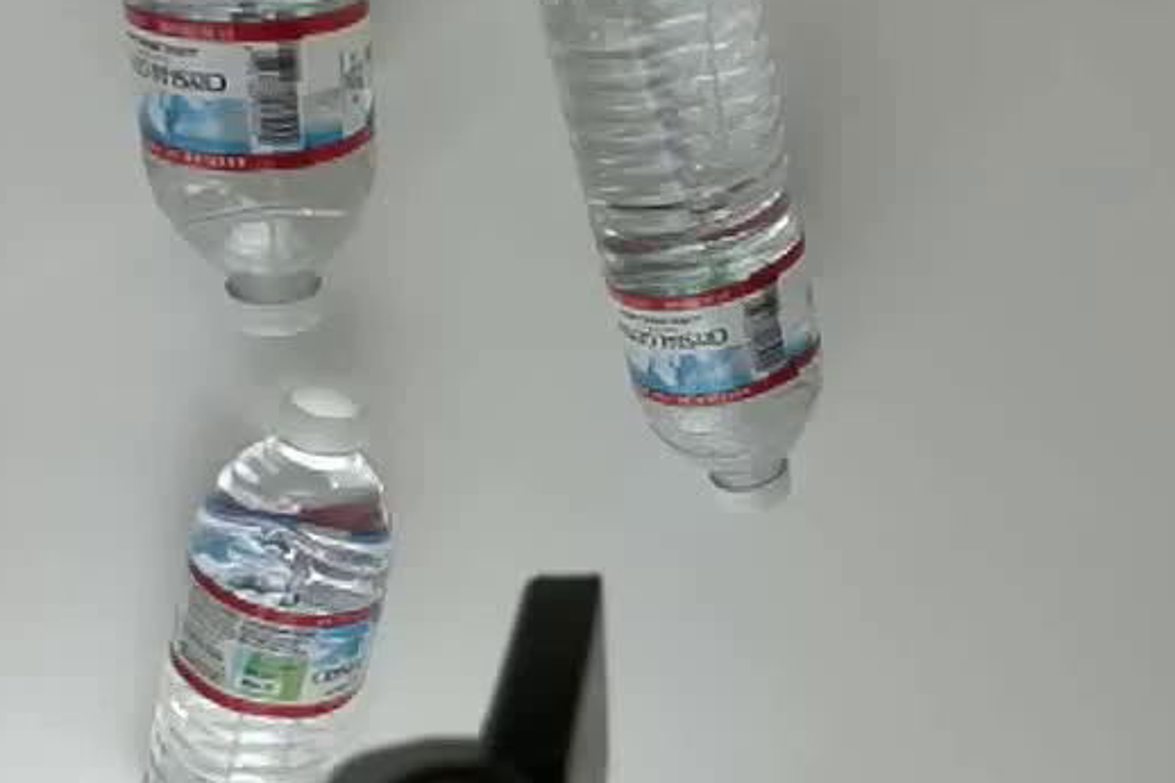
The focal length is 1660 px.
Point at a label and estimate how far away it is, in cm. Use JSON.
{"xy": [252, 91], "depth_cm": 44.2}
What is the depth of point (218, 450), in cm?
55.2
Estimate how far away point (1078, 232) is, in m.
0.600
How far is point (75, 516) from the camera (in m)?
0.549
